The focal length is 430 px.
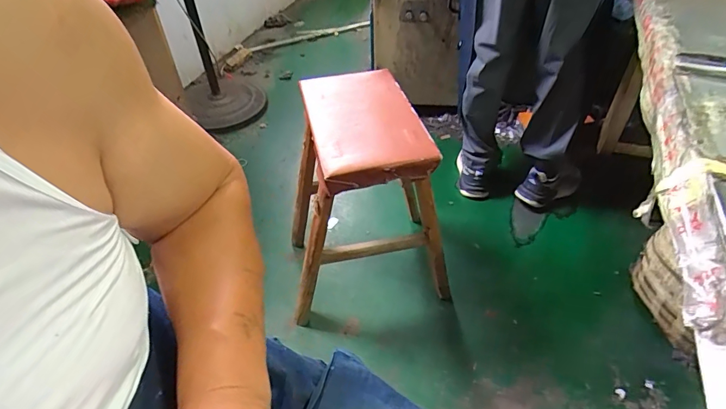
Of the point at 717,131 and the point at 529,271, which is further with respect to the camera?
the point at 529,271

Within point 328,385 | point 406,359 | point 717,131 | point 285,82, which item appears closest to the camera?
point 328,385

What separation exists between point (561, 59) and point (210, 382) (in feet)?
3.977

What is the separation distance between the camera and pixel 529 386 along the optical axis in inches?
39.26

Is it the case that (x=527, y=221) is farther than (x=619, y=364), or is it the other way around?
(x=527, y=221)

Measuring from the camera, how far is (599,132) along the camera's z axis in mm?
1768

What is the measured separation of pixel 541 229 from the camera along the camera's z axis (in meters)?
1.379

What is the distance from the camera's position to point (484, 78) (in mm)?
1205

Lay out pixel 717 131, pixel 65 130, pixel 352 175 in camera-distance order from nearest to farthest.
pixel 65 130 < pixel 717 131 < pixel 352 175

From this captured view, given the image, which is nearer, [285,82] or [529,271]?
[529,271]

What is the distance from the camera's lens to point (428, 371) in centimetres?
101.6

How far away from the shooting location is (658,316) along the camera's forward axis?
43.49 inches

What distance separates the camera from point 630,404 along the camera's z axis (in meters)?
0.973

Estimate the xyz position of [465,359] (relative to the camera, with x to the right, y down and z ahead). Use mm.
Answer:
(248, 374, 1045)

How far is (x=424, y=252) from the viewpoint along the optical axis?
44.41 inches

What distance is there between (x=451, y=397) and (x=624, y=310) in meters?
0.571

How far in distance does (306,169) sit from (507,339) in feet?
2.190

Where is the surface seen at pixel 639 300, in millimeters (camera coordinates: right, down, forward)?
(754, 261, 1177)

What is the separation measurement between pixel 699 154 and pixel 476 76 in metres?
0.795

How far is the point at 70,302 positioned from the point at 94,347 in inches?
1.13

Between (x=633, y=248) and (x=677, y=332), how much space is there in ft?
0.961

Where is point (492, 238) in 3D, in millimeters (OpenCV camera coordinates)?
(404, 106, 1353)

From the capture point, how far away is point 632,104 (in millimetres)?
1578
